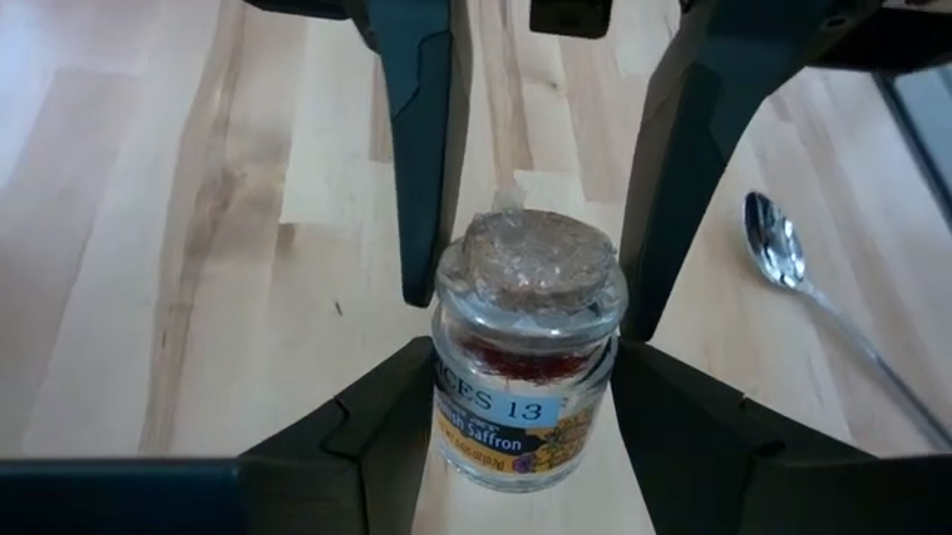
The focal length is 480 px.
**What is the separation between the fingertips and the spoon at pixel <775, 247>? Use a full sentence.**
Distance from the claw tips to the spoon at pixel <775, 247> is estimated at 24.8 centimetres.

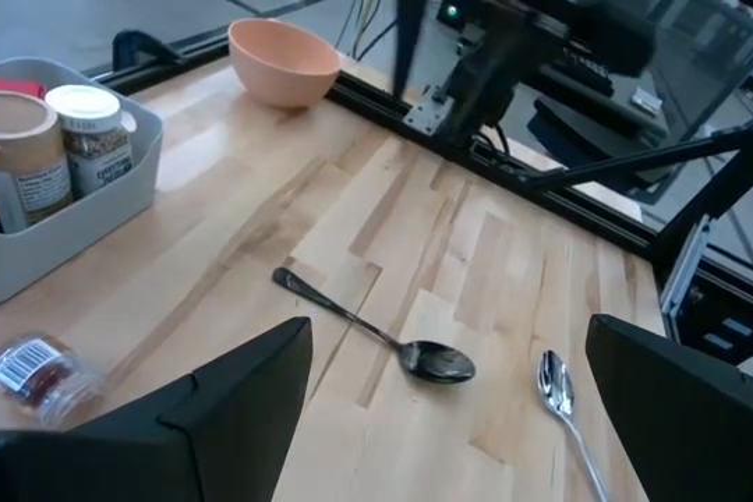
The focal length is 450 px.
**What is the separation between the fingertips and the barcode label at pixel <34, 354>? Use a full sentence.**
Distance from the claw tips to the barcode label at pixel <34, 354> is estimated at 28.4 centimetres.

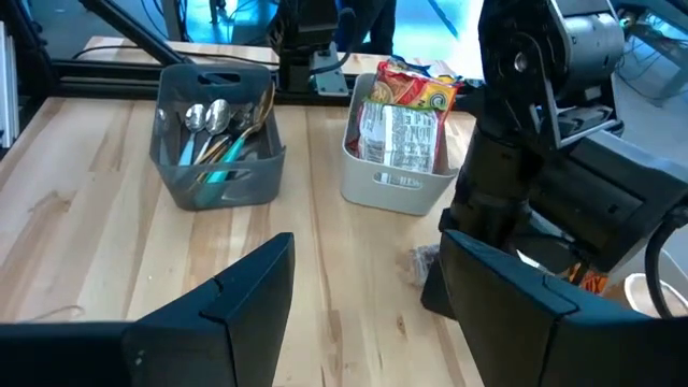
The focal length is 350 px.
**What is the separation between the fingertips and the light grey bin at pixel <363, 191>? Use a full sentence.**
Distance from the claw tips to the light grey bin at pixel <363, 191> is estimated at 31.6 centimetres.

